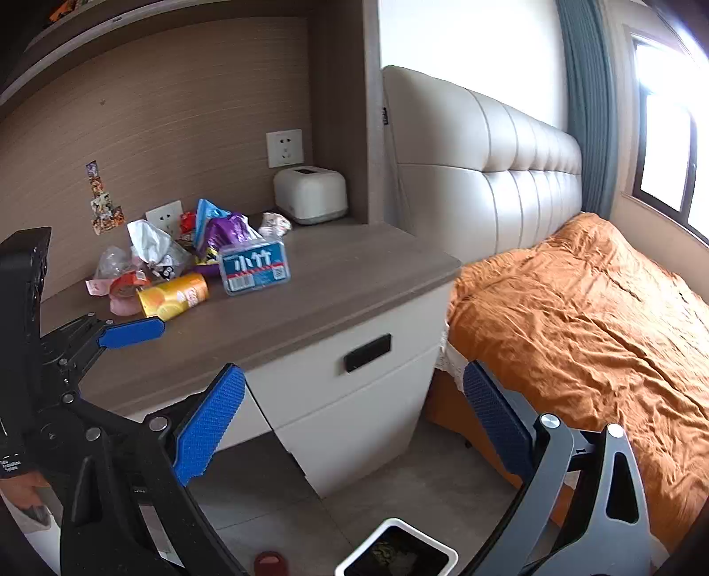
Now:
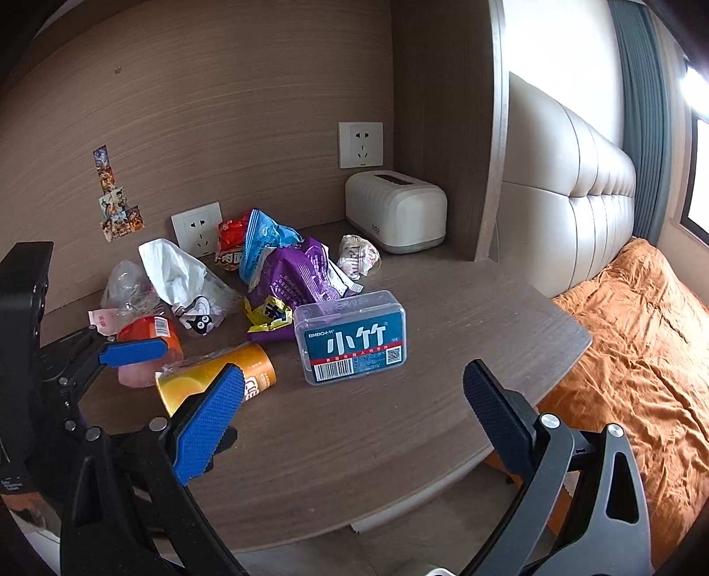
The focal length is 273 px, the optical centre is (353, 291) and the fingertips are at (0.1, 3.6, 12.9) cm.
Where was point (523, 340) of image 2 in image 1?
[390, 267]
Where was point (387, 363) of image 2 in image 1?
[275, 278]
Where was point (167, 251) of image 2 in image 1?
[145, 227]
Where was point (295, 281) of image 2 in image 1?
[223, 237]
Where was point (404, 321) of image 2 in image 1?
[283, 249]
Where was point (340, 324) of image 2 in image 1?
[242, 251]
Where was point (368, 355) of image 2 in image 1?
[262, 271]
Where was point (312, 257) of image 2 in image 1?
[235, 223]
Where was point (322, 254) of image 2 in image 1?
[243, 222]
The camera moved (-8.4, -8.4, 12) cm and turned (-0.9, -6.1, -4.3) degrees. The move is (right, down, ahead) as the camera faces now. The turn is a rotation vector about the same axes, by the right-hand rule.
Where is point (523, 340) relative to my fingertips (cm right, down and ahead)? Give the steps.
Match in image 1: (390, 267)
Lens distortion: too large to triangulate
Estimated depth ≈ 23.7 cm
Right of the camera ≈ 17.5 cm
Down from the camera ≈ 5.0 cm
Offset = (right, down, depth) - fingertips = (17.5, 5.0, 23.7) - (0.1, 3.6, 12.9) = (17.4, 1.4, 10.8) cm
Between the fingers? no
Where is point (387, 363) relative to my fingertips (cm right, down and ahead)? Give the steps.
Match in image 1: (275, 278)
Lens distortion: small
Without the rotation = (275, 278) rotated by (0.9, 6.1, 4.3) degrees = (307, 269)
Parallax in y = 269 - 363 = -94 px
Pixels from centre = 269 - 291 = -22 px
Depth = (focal length × move down - pixels from centre × move ahead) / parallax = (273 × (-8.4) - (-22) × 12) / (-94) = (-2293.2 - (-264)) / (-94) = -2029.2 / (-94) = 21.6 cm
Right of the camera ≈ 2.8 cm
Down from the camera ≈ 5.9 cm
Offset = (right, down, depth) - fingertips = (2.8, 5.9, 21.6) - (0.1, 3.6, 12.9) = (2.7, 2.3, 8.7) cm
Between the fingers? no
